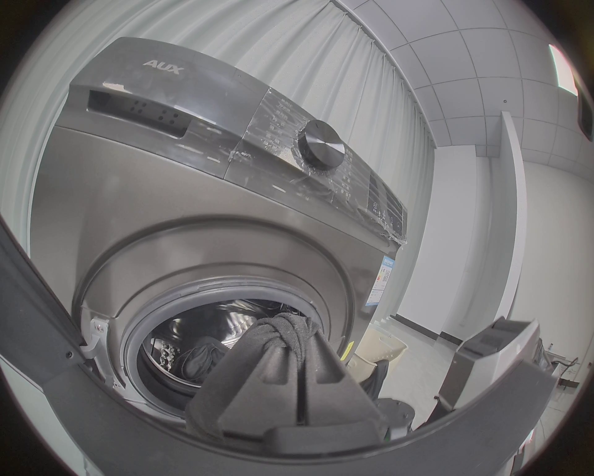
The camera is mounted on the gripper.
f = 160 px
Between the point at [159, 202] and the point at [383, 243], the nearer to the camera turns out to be the point at [159, 202].
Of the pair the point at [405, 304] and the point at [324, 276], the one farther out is the point at [405, 304].
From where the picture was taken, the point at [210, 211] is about 130 millimeters away.
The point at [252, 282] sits 171 millimeters from the camera.
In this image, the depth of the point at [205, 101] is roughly 100 millimeters.
